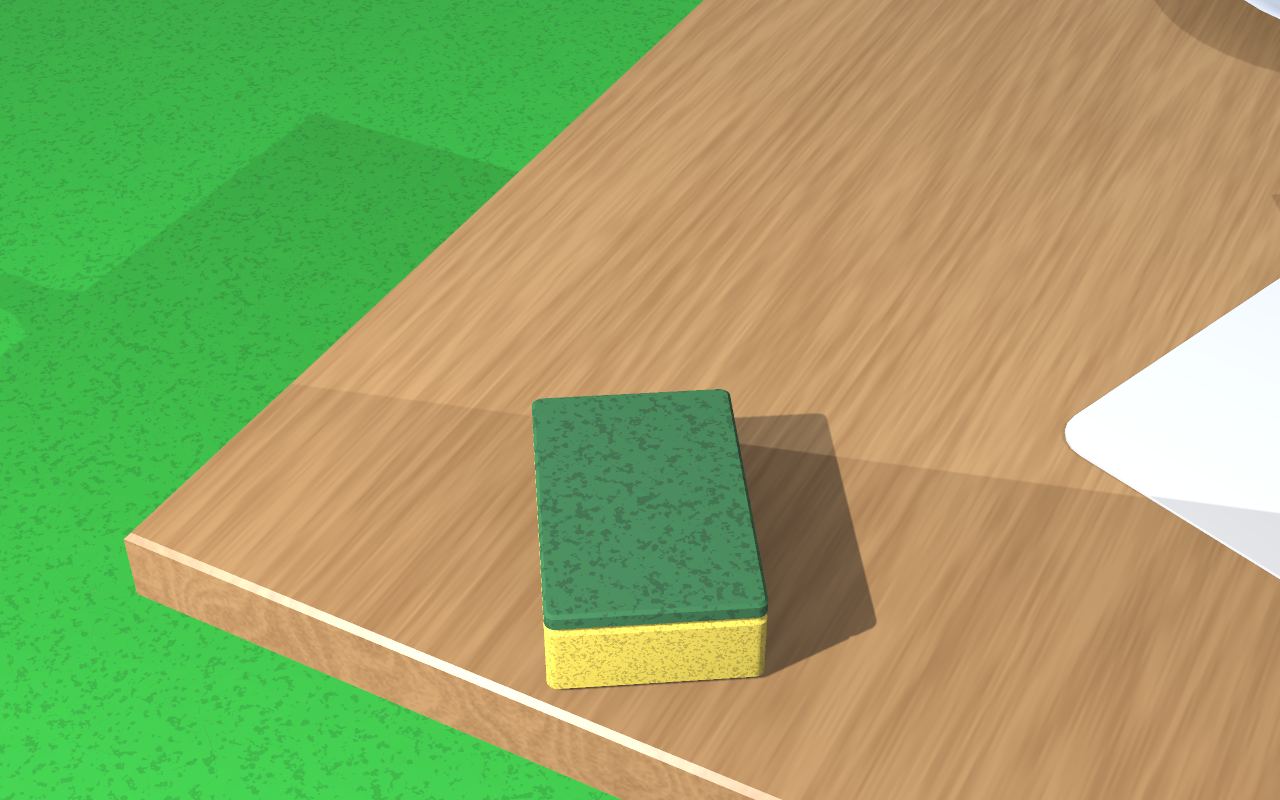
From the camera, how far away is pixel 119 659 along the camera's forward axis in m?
1.677

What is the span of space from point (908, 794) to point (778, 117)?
36.6cm

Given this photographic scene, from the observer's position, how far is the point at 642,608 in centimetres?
52.7

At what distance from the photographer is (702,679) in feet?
1.791

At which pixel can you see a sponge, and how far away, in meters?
[646,541], 0.548 meters

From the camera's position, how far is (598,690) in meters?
0.546

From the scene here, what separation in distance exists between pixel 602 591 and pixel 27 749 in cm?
120.8

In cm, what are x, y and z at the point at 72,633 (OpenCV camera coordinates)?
(-52.2, 21.5, 170.2)

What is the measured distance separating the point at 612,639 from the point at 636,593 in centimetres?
1.5

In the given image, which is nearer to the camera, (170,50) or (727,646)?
(727,646)

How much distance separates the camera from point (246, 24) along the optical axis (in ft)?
8.562

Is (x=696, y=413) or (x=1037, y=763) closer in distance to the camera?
(x=1037, y=763)

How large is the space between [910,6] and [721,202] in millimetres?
193

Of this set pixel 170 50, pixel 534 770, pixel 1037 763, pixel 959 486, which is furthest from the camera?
pixel 170 50

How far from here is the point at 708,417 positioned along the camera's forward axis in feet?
1.944

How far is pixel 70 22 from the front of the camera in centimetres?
261.6

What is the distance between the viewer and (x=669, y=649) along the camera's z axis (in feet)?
1.760

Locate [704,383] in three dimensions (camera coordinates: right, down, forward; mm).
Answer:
(23, -6, 657)
